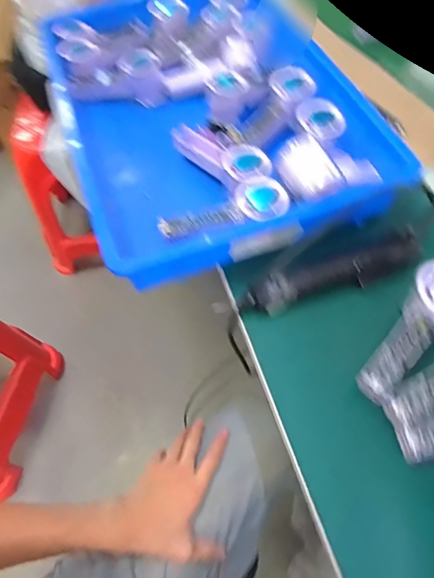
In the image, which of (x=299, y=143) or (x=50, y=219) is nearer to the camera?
(x=299, y=143)

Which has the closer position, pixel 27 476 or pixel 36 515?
pixel 36 515

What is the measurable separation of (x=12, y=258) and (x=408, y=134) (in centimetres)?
160.7

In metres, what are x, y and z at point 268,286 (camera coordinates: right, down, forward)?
(0.054, -0.003, 0.423)

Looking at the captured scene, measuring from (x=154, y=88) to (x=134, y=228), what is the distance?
0.269m

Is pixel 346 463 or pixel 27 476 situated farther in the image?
pixel 27 476

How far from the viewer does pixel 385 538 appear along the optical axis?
0.358m

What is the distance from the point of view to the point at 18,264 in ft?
5.601

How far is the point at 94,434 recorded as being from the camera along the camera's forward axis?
3.785ft

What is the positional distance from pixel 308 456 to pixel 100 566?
0.850 ft

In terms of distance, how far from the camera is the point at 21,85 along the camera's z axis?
977 mm

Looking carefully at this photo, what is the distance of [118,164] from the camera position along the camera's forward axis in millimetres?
558

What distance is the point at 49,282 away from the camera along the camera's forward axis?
1.765m

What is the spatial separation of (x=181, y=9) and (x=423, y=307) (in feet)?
2.157

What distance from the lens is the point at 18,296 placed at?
1.736 metres

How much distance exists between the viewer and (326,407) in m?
0.433

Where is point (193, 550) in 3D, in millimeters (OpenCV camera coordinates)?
(-26, 288, 447)

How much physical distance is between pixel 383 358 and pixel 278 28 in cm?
56.7

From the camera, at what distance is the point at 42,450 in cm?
114.7

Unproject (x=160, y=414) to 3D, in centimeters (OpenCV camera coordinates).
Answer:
(-16.3, 36.2, 115.5)

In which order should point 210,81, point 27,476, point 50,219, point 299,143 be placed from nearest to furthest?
1. point 299,143
2. point 210,81
3. point 27,476
4. point 50,219

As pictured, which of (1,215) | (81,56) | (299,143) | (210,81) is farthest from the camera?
(1,215)

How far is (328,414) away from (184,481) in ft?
0.641
